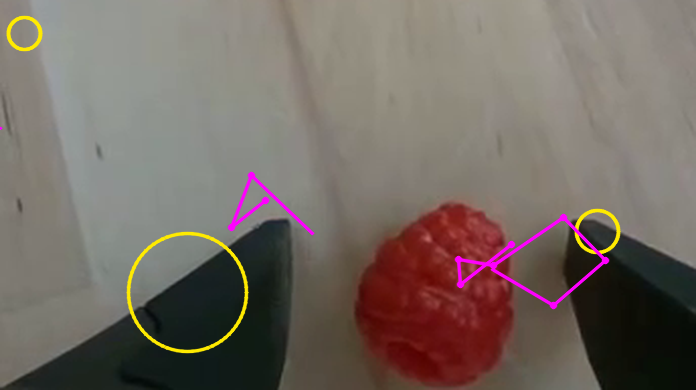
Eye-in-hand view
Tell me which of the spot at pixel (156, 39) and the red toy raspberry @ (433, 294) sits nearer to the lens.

the red toy raspberry @ (433, 294)

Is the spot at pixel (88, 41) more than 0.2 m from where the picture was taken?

no

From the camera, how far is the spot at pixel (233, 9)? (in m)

0.119 m

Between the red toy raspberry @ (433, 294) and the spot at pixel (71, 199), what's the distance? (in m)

0.065 m

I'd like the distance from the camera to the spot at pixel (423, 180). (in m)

0.114 m

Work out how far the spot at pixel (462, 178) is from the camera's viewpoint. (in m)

0.114 m

